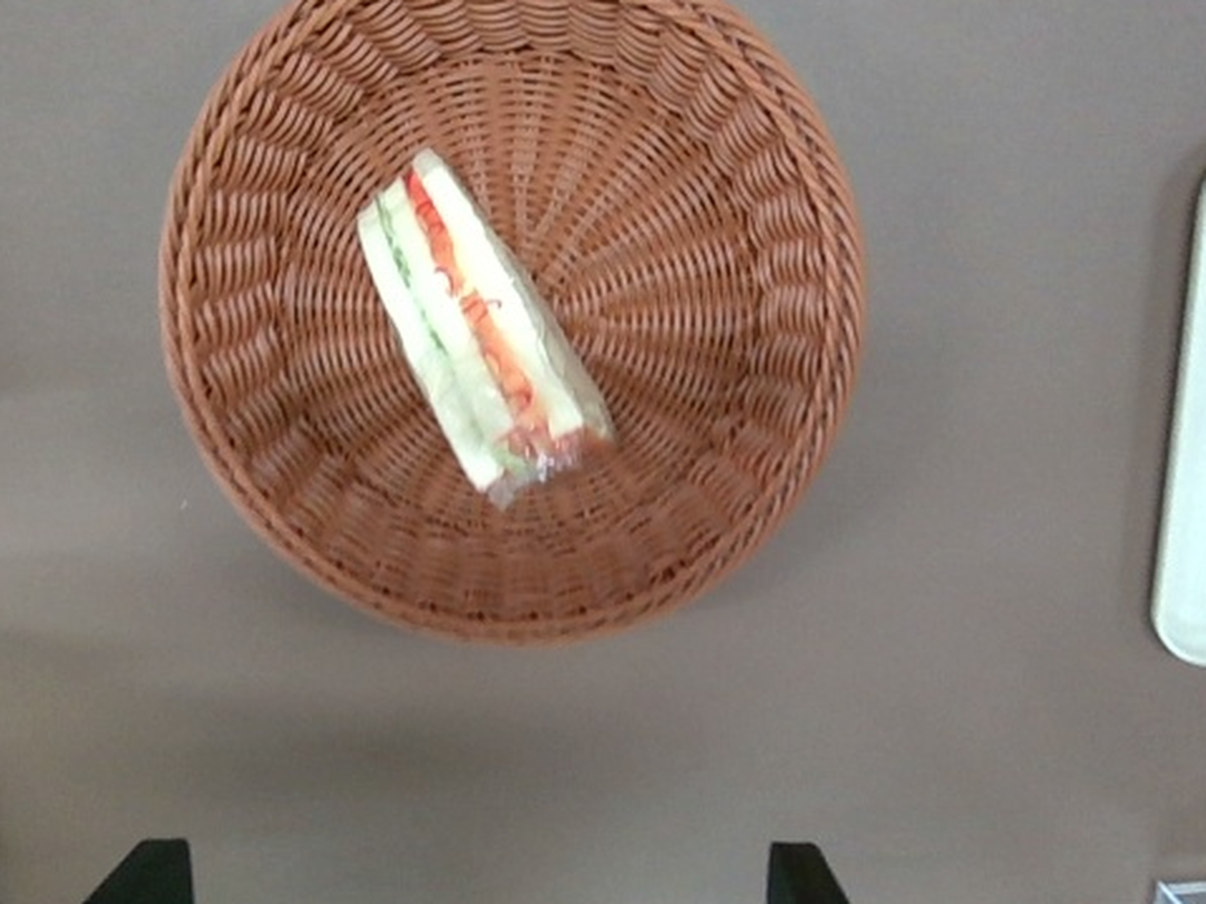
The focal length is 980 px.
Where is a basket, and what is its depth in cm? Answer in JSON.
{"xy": [635, 139], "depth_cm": 41.7}
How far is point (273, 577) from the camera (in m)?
0.51
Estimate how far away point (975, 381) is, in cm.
46.8
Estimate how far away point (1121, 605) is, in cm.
50.9
